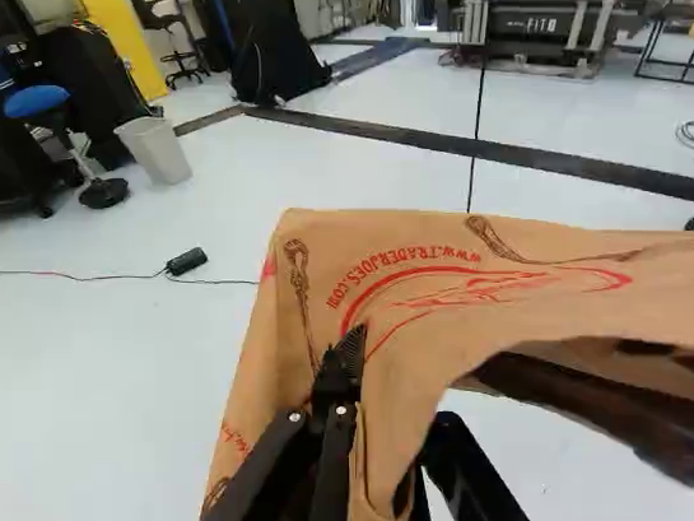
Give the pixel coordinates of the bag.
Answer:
(459, 273)

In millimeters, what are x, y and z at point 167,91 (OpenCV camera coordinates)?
(-2422, -2275, 4508)

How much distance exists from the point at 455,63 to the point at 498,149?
2629 mm

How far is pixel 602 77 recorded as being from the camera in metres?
3.215

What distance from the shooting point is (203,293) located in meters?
1.435

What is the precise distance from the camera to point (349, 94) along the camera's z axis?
11.694ft

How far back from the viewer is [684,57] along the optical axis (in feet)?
11.309

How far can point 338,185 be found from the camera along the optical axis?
81.15 inches

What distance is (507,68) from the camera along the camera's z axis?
387.1 cm

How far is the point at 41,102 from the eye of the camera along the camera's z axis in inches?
63.96

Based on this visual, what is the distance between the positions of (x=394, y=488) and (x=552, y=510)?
0.949 metres

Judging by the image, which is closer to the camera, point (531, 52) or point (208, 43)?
point (531, 52)

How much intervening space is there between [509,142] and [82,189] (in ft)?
10.663

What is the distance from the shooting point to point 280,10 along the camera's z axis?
3.320 m

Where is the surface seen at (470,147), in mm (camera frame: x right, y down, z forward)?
(902, -826, 2264)

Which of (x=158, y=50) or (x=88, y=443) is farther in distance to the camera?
(x=158, y=50)

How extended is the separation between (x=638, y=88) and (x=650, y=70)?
77.3cm

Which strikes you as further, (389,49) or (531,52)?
(389,49)
